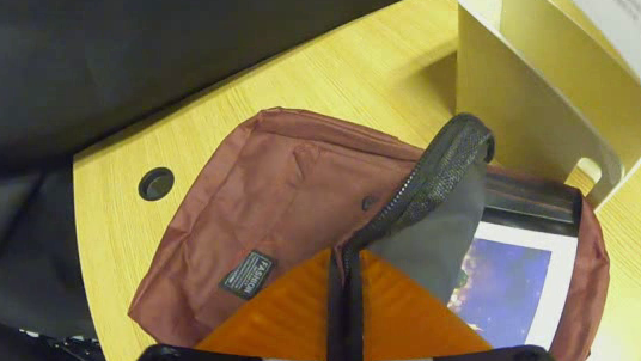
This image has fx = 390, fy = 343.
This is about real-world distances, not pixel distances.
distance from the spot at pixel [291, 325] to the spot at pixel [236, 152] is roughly 26.2 centimetres
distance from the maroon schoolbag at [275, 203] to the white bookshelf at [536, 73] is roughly 24.9 centimetres
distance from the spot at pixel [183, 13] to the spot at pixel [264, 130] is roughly 18.5 centimetres
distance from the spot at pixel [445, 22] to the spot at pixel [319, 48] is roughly 20.9 centimetres
